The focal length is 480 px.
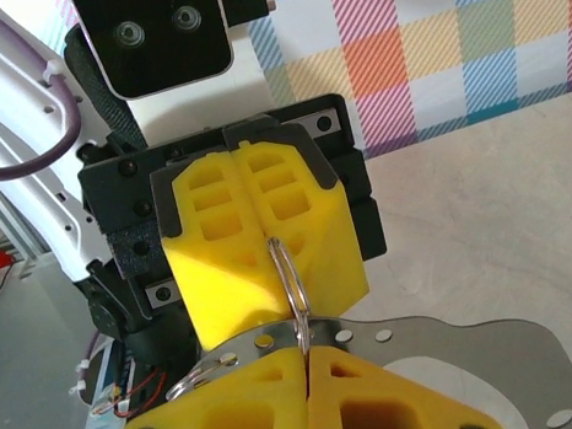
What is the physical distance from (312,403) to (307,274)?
0.140 ft

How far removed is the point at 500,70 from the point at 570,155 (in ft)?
0.703

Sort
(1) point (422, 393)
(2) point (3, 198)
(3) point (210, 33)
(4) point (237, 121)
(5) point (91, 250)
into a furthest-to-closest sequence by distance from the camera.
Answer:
(2) point (3, 198) > (5) point (91, 250) > (4) point (237, 121) > (3) point (210, 33) > (1) point (422, 393)

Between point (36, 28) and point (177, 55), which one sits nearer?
point (177, 55)

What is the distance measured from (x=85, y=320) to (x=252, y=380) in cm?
60.2

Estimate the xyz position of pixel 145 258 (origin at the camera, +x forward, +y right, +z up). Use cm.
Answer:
(17.7, -5.1, -1.6)

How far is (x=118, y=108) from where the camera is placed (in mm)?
228

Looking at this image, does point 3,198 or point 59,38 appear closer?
point 59,38

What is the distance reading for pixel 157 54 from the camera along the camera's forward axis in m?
0.150

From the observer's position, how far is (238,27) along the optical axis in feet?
0.535

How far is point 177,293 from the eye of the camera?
7.45 inches

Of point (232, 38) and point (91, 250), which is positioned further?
point (91, 250)

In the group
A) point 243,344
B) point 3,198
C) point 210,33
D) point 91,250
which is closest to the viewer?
point 243,344

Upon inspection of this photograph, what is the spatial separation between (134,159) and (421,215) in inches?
18.73

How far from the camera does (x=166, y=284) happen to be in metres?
0.185

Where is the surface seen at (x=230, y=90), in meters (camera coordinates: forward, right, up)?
(0.178, -0.021, 0.046)

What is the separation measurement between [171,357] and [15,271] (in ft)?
1.373

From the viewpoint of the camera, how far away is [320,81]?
712 millimetres

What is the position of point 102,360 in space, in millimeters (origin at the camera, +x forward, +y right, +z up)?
(550, -205, -163)

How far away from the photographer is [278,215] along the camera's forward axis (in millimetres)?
128

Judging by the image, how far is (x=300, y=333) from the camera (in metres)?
0.102

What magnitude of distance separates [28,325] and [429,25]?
2.267 feet

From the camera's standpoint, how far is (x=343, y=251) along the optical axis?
12.2cm
